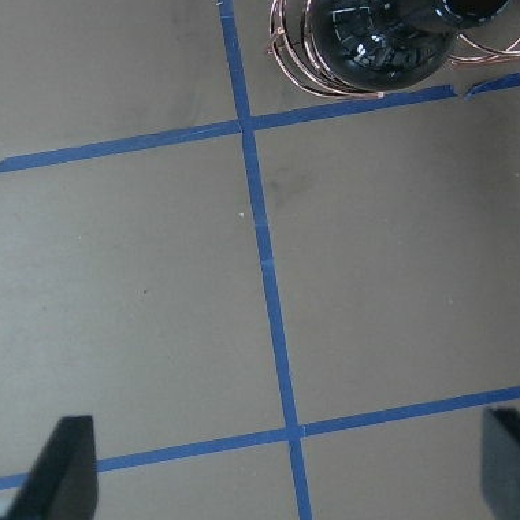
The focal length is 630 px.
| sideways move to the bottle at (x=390, y=6) | 51 mm to the right |
| jaw tips to the bottle at (x=390, y=6) forward along the gripper's pointing direction | 115 mm |
